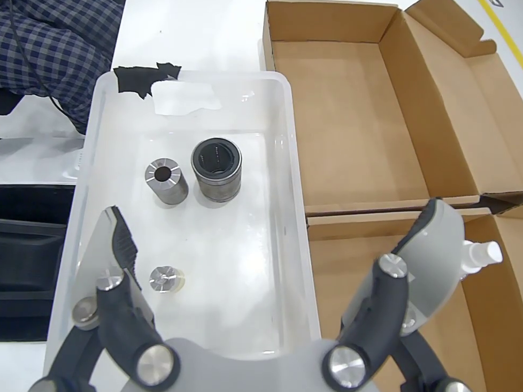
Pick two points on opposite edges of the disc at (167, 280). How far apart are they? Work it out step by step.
Real span ≈ 2.5 cm
Endpoints: (167, 266), (167, 292)
Apparent span = 292 - 266 = 26 px
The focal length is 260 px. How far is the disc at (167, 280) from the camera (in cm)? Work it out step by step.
Depth = focal length × real span / apparent span = 260 × 2.5 / 26 = 25.0 cm
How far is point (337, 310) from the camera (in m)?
0.28
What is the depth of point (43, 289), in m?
0.56
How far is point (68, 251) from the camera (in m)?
0.19
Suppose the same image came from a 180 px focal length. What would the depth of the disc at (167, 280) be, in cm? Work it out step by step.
Depth = focal length × real span / apparent span = 180 × 2.5 / 26 = 17.3 cm
